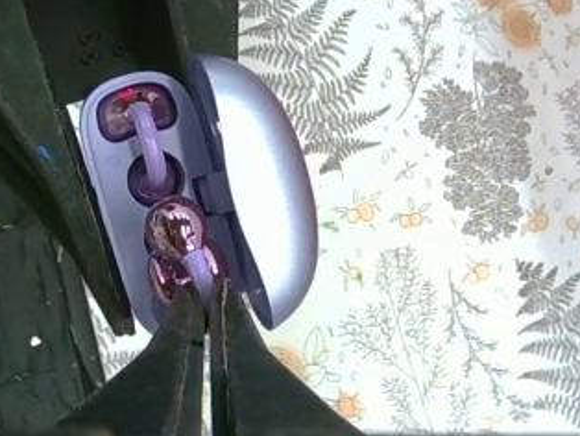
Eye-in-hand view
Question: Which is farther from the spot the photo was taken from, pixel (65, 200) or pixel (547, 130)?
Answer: pixel (547, 130)

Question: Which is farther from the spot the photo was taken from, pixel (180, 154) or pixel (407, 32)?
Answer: pixel (407, 32)

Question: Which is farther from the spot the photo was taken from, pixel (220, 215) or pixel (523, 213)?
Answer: pixel (523, 213)

